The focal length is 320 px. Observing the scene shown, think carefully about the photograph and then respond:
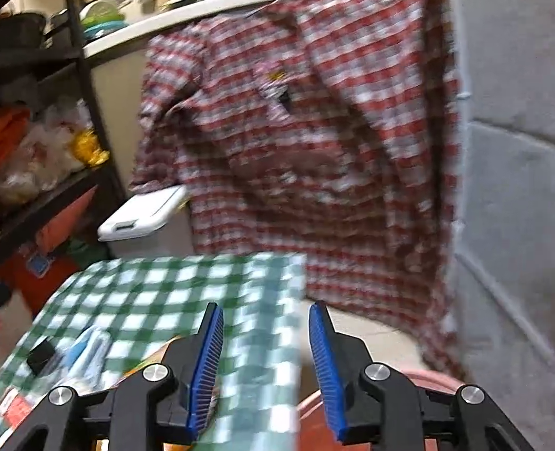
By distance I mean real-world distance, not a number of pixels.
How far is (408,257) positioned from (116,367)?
1.697ft

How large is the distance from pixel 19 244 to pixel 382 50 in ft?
2.454

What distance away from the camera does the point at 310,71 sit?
577mm

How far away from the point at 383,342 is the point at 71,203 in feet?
2.781

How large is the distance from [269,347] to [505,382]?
29.7 centimetres

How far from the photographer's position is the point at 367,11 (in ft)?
1.377

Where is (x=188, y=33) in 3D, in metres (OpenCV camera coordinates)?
(-0.225, -0.498, 0.708)

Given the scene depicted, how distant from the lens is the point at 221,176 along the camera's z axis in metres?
0.871

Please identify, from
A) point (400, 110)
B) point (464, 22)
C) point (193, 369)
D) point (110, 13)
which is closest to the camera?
point (193, 369)

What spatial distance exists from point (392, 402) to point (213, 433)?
0.277 metres

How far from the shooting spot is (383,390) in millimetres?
65

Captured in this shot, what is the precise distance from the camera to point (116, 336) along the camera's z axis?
0.410m

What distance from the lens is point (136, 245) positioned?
0.726 meters

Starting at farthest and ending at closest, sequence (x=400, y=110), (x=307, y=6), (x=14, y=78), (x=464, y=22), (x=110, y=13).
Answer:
(x=110, y=13) → (x=14, y=78) → (x=307, y=6) → (x=400, y=110) → (x=464, y=22)

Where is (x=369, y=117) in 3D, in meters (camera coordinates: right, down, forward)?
(0.144, -0.169, 0.473)

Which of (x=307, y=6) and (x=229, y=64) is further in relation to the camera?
(x=229, y=64)

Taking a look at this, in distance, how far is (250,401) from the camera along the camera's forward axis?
295 mm

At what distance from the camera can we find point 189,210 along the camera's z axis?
2.895ft

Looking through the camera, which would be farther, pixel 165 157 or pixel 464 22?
pixel 165 157

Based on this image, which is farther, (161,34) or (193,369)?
(161,34)

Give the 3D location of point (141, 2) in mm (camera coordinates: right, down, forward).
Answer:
(-607, -1023, 1119)

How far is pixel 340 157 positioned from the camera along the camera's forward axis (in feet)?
2.047

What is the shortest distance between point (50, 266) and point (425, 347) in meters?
0.887
